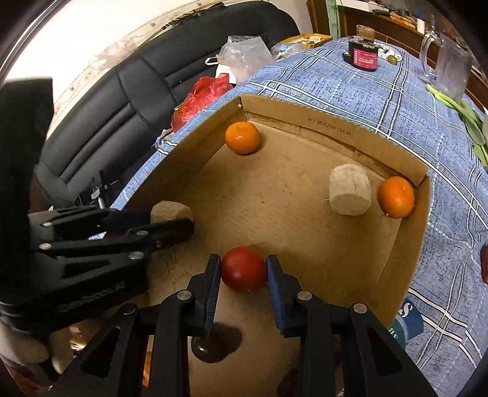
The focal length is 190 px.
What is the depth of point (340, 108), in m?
0.181
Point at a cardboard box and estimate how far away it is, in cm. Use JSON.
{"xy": [263, 200], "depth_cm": 15.4}
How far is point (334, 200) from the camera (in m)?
0.119
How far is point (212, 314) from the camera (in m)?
0.080
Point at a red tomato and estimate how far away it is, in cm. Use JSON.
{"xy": [243, 269], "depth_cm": 10.7}
